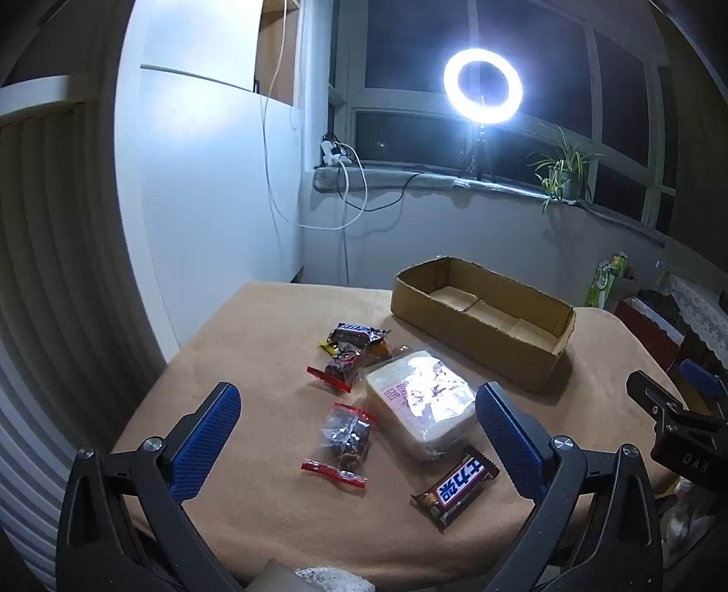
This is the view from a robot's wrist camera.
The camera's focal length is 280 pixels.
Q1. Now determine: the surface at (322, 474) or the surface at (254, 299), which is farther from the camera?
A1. surface at (254, 299)

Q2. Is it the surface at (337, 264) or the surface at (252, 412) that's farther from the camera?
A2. surface at (337, 264)

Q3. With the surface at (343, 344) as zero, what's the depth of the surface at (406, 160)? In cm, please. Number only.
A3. 110.4

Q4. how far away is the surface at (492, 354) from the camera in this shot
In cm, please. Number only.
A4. 31.0

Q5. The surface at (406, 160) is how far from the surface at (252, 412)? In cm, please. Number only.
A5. 154.3

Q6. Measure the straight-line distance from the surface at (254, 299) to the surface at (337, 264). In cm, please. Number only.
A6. 49.3

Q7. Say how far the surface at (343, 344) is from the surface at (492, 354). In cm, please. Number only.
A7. 18.3

